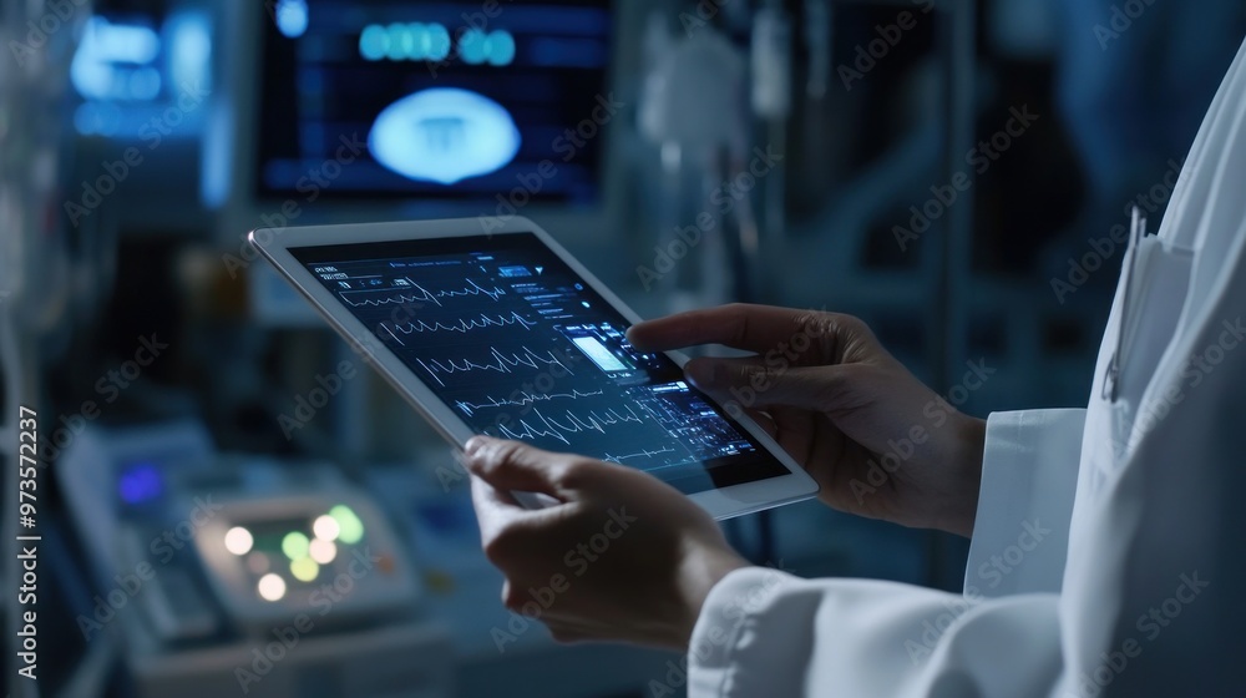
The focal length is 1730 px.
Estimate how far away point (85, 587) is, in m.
1.059
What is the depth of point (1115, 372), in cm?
63.9
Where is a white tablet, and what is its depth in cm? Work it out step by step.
Position in the image: (528, 352)
Edges: (254, 232), (808, 496)
Apparent size = sqrt((808 - 254)^2 + (496 - 232)^2) = 614 px
Real size: about 27.0 cm
Depth = focal length * real size / apparent size = 1730 * 27.0 / 614 = 76.1 cm
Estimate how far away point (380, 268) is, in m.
0.769
